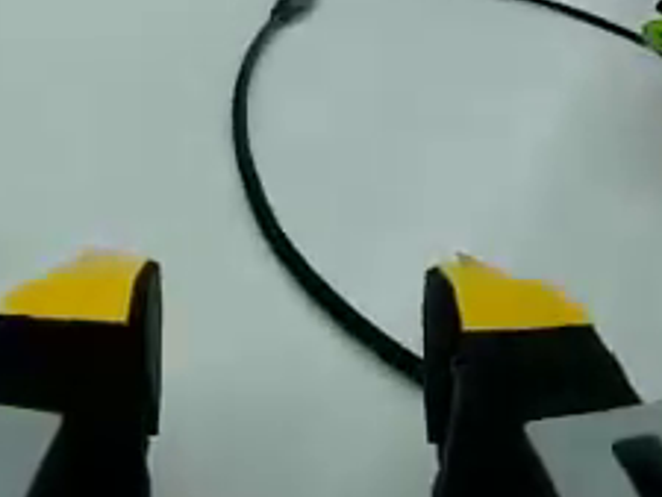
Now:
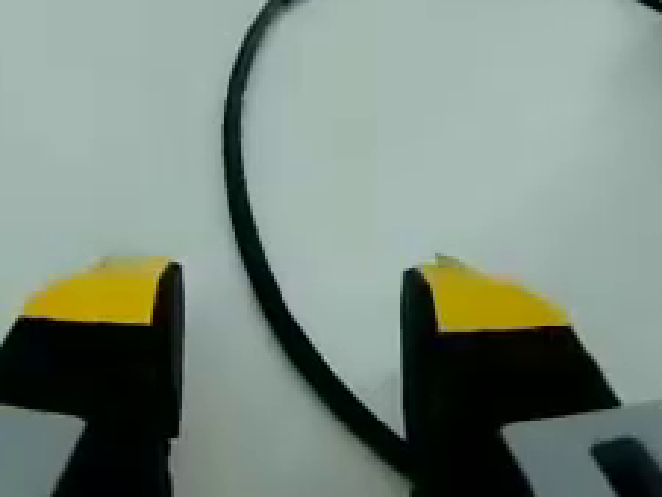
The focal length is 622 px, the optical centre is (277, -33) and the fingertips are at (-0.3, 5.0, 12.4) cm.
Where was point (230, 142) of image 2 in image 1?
[240, 140]
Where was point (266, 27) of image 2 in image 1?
[266, 45]
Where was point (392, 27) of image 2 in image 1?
[377, 47]
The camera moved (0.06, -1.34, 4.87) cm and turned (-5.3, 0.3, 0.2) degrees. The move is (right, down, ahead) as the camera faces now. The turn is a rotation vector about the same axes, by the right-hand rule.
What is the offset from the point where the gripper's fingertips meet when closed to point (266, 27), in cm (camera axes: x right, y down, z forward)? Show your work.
In image 1: (266, 45)
Lens distortion: small
Without the rotation = (266, 45) rotated by (5.3, -0.3, -0.2) degrees = (263, -13)
Disparity in y = -13 - 27 = -40 px
Pixels from centre = -13 - (-33) = 20 px
Depth = (focal length * move down - pixels from centre * move ahead) / disparity = (622 * (-1.34) - 20 * 4.87) / (-40) = (-833.48 - 97.4) / (-40) = -930.88 / (-40) = 23.3 cm
Right of the camera = (x - centre x) * depth / focal length = (266 - 277) * 23.3 / 622 = -0.4 cm
Down from the camera = (y - centre y) * depth / focal length = (27 - (-33)) * 23.3 / 622 = 2.2 cm
From the fingertips = (right, down, depth) - fingertips = (-0.4, 2.2, 23.3) - (-0.3, 5.0, 12.4) = (-0.1, -2.8, 10.9) cm
Is that point where the fingertips would close? no
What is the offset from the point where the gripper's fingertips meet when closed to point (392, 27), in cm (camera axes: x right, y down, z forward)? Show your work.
In image 1: (377, 47)
Lens distortion: small
Without the rotation = (377, 47) rotated by (5.3, -0.3, -0.2) degrees = (373, -11)
Disparity in y = -11 - 27 = -38 px
Pixels from centre = -11 - (-33) = 22 px
Depth = (focal length * move down - pixels from centre * move ahead) / disparity = (622 * (-1.34) - 22 * 4.87) / (-38) = (-833.48 - 107.14) / (-38) = -940.62 / (-38) = 24.8 cm
Right of the camera = (x - centre x) * depth / focal length = (392 - 277) * 24.8 / 622 = 4.6 cm
Down from the camera = (y - centre y) * depth / focal length = (27 - (-33)) * 24.8 / 622 = 2.4 cm
From the fingertips = (right, down, depth) - fingertips = (4.6, 2.4, 24.8) - (-0.3, 5.0, 12.4) = (4.9, -2.6, 12.4) cm
Is that point where the fingertips would close? no
